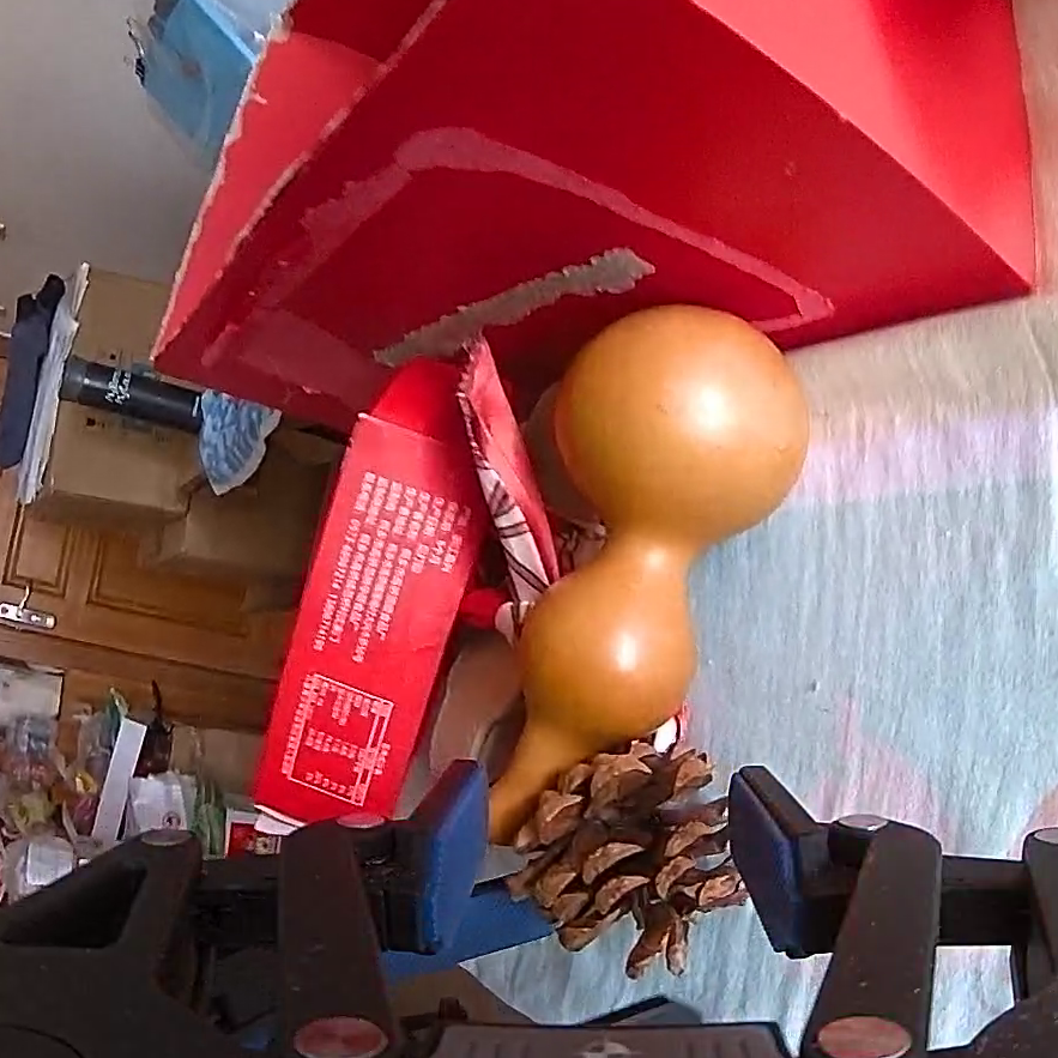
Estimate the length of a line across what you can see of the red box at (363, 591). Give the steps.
True size ≈ 3.9 cm
Endpoints: (308, 573), (453, 620)
Apparent size = √((453 − 308)² + (620 − 573)²) = 152 px
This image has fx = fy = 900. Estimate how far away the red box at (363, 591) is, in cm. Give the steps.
Distance from the camera = focal length × true size / apparent size = 900 × 3.9 / 152 = 23.1 cm
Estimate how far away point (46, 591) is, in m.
2.182
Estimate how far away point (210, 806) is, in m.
2.166
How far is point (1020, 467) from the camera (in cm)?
15.8
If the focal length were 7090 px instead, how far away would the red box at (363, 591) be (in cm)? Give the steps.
Distance from the camera = focal length × true size / apparent size = 7090 × 3.9 / 152 = 181.9 cm
